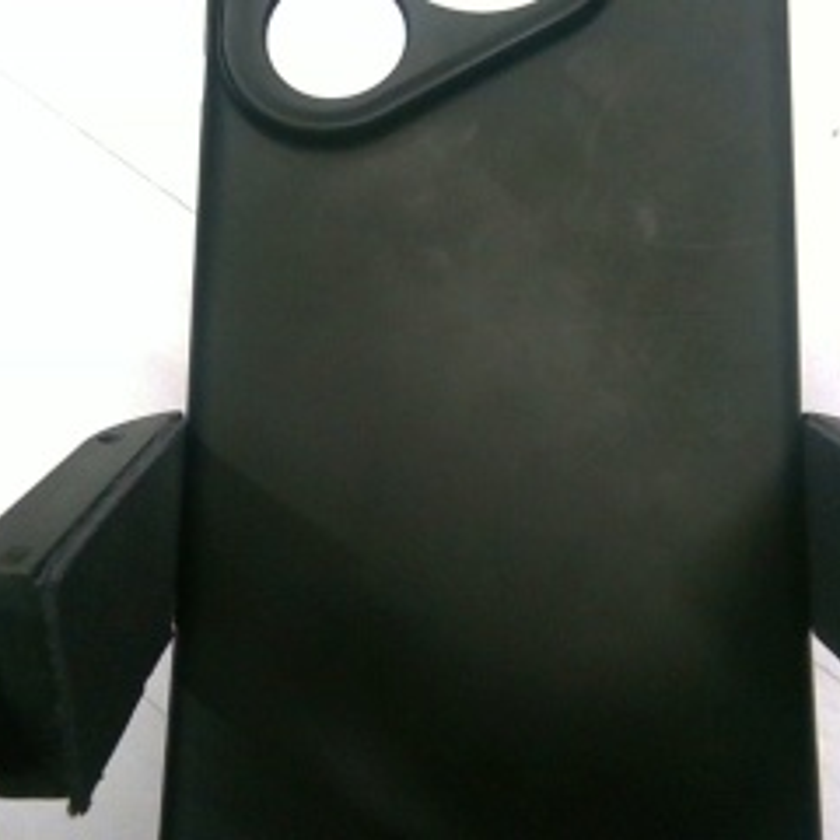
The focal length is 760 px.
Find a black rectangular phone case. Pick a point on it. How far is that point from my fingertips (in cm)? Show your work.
Where the fingertips would meet: at (475, 463), depth ≈ 11.2 cm
Black rectangular phone case: at (491, 649), depth ≈ 7.8 cm
Forward = object depth − fingertip depth = 7.8 − 11.2 = -3.4 cm
Right of the fingertips ≈ -0.1 cm
Down from the fingertips ≈ 1.7 cm
Distance = √(forward² + right² + down²) = √((-3.4)² + (-0.1)² + 1.7²) = 3.8 cm
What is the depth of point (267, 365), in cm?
8.2
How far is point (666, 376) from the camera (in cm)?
8.0
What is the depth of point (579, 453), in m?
0.079
